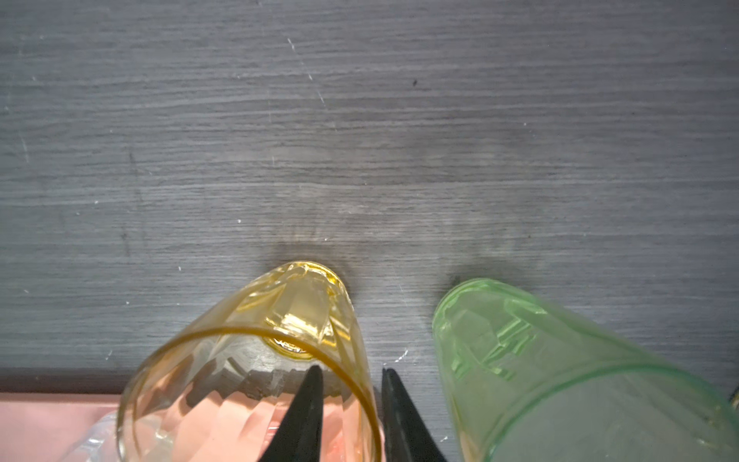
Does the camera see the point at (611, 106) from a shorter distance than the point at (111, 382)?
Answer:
yep
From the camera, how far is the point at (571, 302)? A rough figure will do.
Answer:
0.17 meters
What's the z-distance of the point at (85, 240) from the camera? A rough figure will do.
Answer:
0.16 meters
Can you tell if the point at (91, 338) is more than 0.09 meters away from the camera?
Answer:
yep
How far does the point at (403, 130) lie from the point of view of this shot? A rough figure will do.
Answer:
0.15 meters
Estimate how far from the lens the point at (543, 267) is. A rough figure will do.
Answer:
0.16 meters
